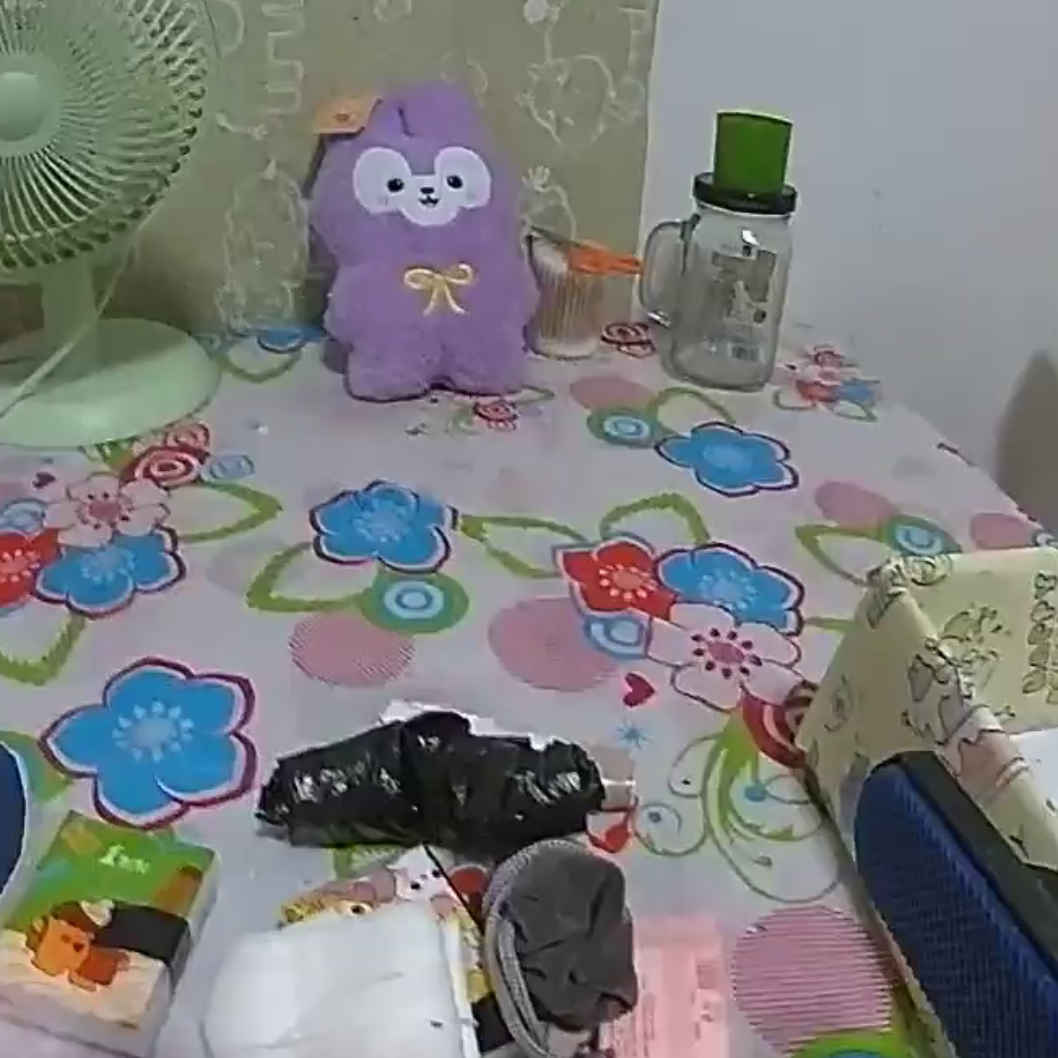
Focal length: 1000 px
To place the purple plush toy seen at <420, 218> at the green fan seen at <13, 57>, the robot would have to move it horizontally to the left in the image.
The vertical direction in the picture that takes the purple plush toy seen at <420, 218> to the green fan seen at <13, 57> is up.
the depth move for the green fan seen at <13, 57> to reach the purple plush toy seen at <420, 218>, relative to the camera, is farther
